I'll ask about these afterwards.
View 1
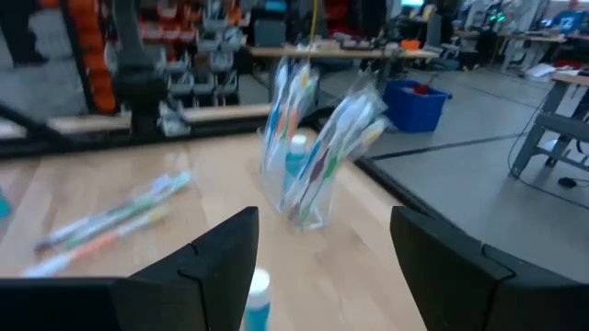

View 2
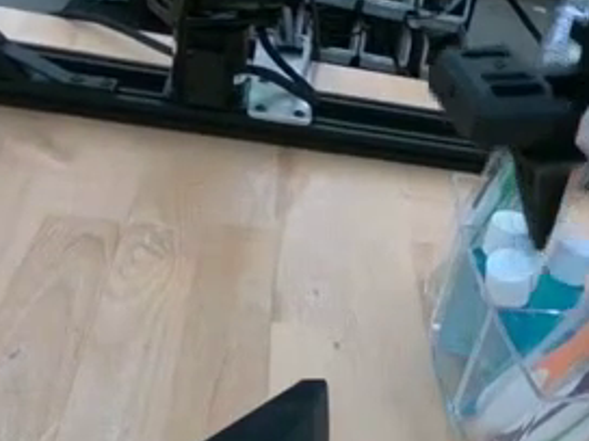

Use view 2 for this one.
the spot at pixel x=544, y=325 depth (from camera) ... 1.0ft
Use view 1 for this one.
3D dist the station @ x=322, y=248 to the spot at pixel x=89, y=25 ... 8.0ft
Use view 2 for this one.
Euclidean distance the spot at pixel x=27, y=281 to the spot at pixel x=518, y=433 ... 0.9ft
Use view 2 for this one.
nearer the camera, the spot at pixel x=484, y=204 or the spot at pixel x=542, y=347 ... the spot at pixel x=542, y=347
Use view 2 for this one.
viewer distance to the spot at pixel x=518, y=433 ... 1.0ft
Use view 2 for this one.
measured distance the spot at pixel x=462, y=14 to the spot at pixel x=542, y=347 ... 6.5ft
